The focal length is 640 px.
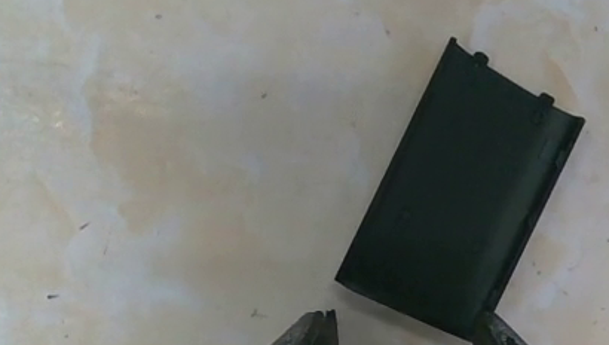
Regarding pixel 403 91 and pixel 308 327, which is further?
pixel 403 91

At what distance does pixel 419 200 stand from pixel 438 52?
0.115 ft

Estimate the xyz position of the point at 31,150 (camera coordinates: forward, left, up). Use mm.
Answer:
(142, 54, 4)

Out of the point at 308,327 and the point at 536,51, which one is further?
the point at 536,51

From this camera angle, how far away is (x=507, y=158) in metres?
0.154

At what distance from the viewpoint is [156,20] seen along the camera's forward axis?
14.4 centimetres

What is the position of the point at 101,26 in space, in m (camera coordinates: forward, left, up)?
(0.143, 0.040, 0.029)

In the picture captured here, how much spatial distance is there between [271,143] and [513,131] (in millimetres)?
58

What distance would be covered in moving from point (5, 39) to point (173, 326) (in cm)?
6.7

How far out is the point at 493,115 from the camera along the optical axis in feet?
0.502

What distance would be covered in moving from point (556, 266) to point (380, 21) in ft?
0.250

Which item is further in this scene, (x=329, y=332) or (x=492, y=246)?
(x=492, y=246)

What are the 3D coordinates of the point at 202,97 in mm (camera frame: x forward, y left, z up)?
(146, 21, 16)

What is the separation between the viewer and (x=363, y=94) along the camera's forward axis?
0.495ft

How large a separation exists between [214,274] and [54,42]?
57mm

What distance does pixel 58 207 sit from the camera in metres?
0.143

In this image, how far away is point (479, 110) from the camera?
152 millimetres

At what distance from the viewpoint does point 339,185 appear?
15.1 centimetres

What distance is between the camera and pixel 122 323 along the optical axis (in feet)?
0.478

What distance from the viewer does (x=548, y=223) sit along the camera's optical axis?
0.159m

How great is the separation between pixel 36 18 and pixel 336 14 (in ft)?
0.198
